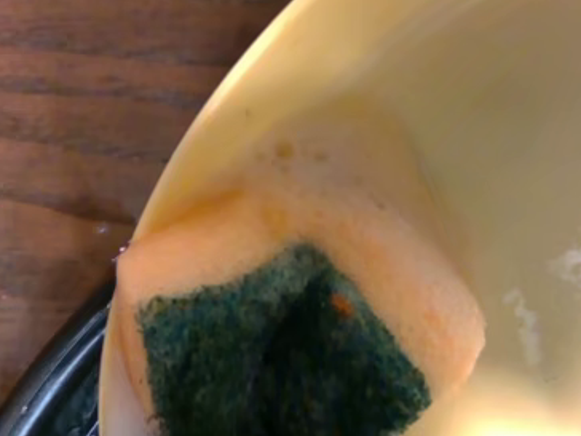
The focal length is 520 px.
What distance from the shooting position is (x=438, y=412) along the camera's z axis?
0.330ft

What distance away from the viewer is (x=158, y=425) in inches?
2.71

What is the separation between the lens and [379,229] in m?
0.089

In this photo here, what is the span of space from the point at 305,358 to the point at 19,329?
0.243 ft

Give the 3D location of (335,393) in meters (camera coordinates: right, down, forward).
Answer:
(0.007, 0.027, 0.081)

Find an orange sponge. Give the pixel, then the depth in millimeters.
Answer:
[284, 352], 80 millimeters

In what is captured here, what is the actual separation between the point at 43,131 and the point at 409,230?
7.8 centimetres

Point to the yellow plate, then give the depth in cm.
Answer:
[508,142], 9.6 cm

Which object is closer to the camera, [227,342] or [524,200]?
[227,342]

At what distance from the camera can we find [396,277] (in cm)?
8.8

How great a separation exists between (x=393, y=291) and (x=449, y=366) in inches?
0.67

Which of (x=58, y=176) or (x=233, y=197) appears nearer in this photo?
(x=233, y=197)

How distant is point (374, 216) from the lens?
3.53 inches

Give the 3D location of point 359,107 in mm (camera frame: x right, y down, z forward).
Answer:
(12, -19, 92)

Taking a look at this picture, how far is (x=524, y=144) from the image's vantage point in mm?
96

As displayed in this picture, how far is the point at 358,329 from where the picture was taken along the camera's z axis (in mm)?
81

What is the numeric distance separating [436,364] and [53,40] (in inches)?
3.81

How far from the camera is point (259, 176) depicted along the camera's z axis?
3.43 inches
